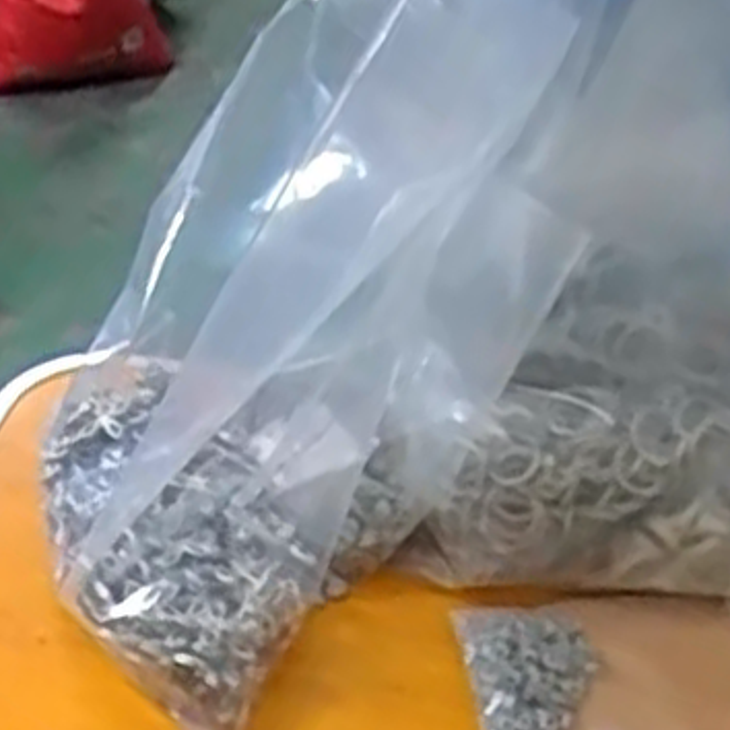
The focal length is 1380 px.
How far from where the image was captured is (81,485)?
0.551 metres

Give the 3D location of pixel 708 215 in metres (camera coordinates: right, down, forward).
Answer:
(0.138, -0.060, 0.574)

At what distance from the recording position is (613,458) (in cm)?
51.6

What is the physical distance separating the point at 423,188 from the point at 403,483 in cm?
13.3

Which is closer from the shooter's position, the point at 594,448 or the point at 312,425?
the point at 594,448

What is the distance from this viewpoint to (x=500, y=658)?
1.684 feet

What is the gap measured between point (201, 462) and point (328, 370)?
0.067 metres

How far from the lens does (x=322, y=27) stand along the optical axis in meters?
0.548

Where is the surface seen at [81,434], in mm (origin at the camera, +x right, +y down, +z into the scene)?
(-116, 28, 562)

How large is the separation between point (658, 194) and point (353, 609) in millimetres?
210

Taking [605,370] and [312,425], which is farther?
[312,425]

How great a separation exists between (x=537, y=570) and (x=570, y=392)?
7.1 centimetres

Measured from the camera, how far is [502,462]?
52.7 cm

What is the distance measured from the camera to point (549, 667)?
20.11 inches

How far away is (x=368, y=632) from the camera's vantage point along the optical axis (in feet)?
1.741

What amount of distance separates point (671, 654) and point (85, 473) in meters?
0.239

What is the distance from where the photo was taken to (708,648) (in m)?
0.530

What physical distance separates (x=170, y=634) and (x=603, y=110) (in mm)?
267

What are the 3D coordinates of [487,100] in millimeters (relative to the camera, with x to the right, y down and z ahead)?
(39, -85, 459)

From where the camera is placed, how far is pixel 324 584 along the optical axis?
0.550 meters
